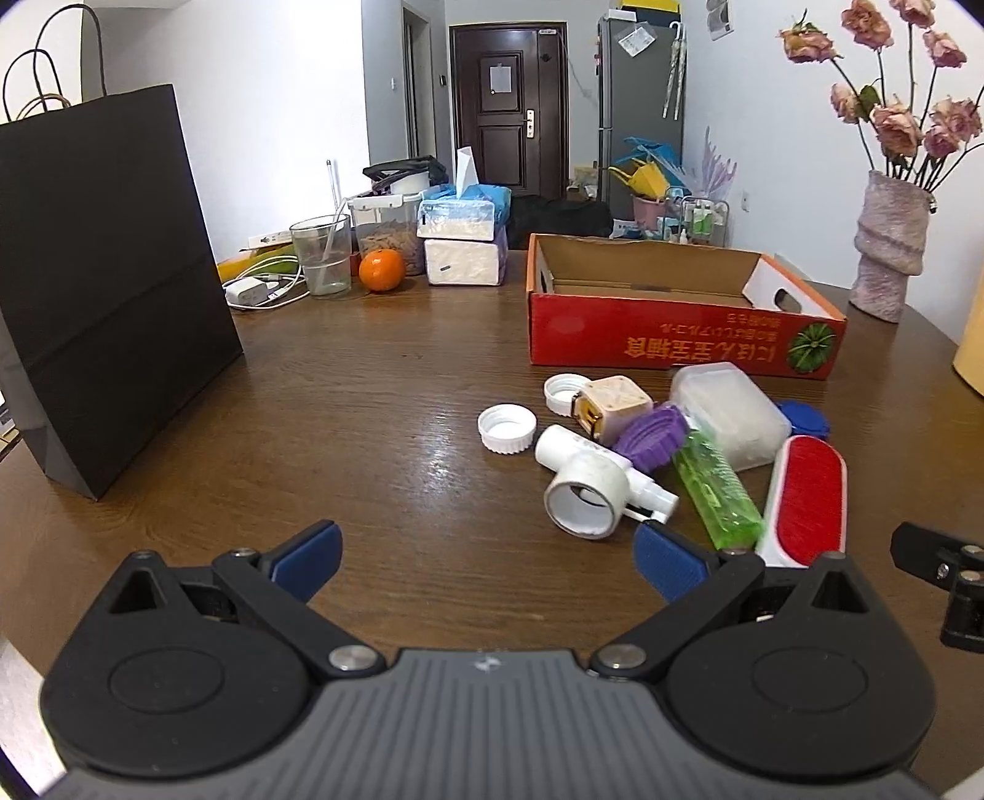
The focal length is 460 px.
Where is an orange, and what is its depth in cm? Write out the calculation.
Pixel: (382, 271)
Edge pixels: (358, 271), (406, 271)
Size in pixels = 406 - 358 = 48 px
Real size ≈ 6.5 cm
Distance from the camera = focal length · real size / size in pixels = 460 · 6.5 / 48 = 62.3 cm
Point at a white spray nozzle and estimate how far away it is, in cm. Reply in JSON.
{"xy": [585, 487], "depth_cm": 23.8}
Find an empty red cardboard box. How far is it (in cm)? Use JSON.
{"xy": [677, 336], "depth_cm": 38.7}
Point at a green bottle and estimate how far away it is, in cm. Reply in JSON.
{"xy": [717, 487], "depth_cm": 24.9}
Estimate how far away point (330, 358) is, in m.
0.452
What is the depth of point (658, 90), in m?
2.340
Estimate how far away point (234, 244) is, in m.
2.854
